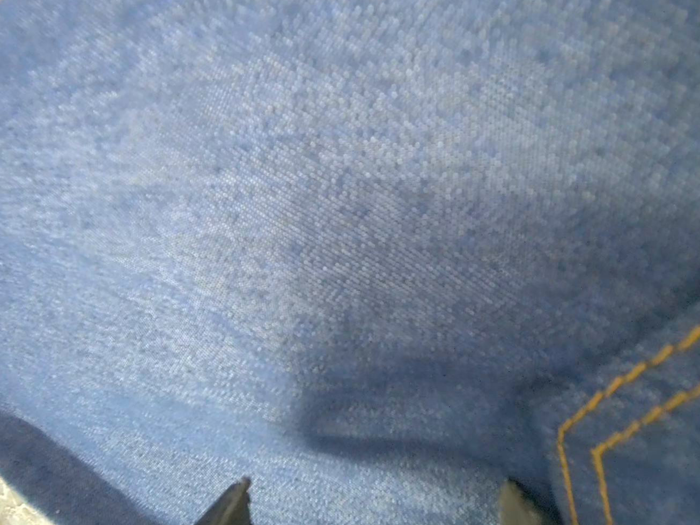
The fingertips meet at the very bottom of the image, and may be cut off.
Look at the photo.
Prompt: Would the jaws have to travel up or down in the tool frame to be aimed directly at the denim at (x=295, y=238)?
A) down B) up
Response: B) up

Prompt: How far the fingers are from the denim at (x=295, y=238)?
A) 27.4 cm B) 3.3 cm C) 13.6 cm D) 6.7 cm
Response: D) 6.7 cm

